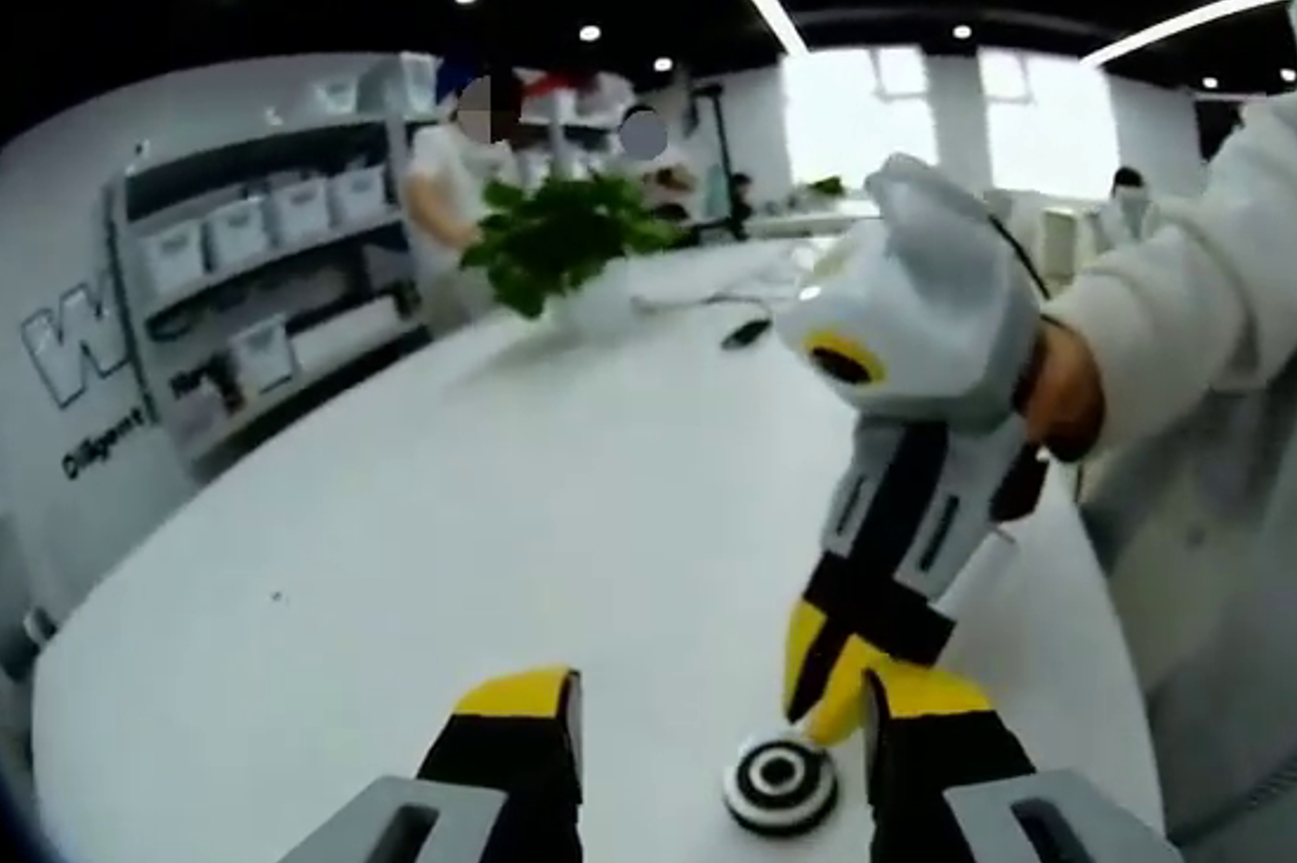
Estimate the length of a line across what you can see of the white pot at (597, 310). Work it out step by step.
Physical size ≈ 12.1 cm
Edges: (568, 329), (629, 288)
Apparent size = sqrt((629 - 568)^2 + (329 - 288)^2) = 73 px
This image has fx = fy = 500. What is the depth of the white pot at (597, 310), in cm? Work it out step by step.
Depth = focal length * physical size / apparent size = 500 * 12.1 / 73 = 82.9 cm
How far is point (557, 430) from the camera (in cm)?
50.5
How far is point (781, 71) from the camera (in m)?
4.195
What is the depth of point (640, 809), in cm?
16.0
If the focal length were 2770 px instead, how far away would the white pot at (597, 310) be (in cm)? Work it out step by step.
Depth = focal length * physical size / apparent size = 2770 * 12.1 / 73 = 459.1 cm
